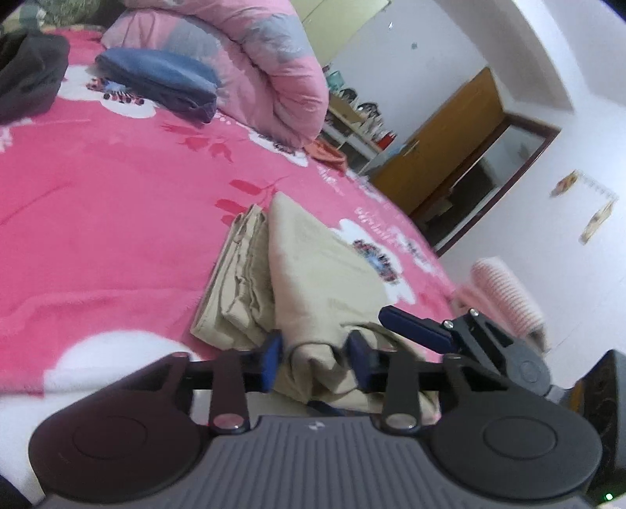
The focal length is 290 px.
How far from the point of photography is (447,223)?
3382 millimetres

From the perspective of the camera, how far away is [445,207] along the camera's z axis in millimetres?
3351

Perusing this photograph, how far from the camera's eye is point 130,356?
0.137 meters

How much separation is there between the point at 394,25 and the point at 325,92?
88.23 inches

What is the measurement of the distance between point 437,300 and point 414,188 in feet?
7.327

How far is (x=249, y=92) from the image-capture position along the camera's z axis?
625mm

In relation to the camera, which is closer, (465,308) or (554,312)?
(465,308)

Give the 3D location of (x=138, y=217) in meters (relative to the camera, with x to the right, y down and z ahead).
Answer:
(-0.156, -0.043, 0.219)

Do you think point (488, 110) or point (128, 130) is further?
point (488, 110)

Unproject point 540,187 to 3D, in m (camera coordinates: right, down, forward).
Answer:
(1.757, -0.620, 1.714)

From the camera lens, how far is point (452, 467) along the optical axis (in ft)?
0.142

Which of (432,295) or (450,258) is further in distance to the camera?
(450,258)

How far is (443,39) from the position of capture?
197.5 cm

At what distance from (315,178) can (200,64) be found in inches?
16.50

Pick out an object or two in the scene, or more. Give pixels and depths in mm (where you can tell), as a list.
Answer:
- pink flowered bedspread (117, 204): 208 mm
- dark garment (27, 74)
- folded beige garment (313, 266)
- wooden door (442, 149): 2417 mm
- folded blue garment (157, 78): 379 mm

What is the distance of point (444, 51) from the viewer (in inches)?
80.59

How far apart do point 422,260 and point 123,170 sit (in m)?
0.930

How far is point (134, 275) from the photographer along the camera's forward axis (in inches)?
6.98
